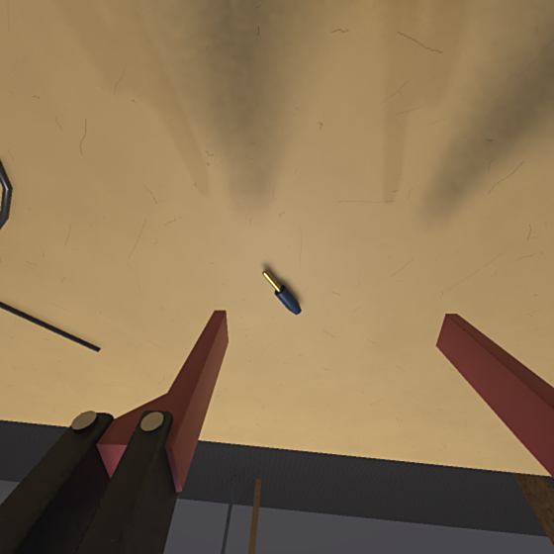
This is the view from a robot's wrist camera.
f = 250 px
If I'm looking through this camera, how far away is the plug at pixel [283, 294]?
0.168 m.

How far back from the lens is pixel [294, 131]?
0.121 m.

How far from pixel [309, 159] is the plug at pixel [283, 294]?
0.082 m.

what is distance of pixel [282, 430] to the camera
0.297 m.

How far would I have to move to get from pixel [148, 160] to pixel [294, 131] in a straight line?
0.077 m.

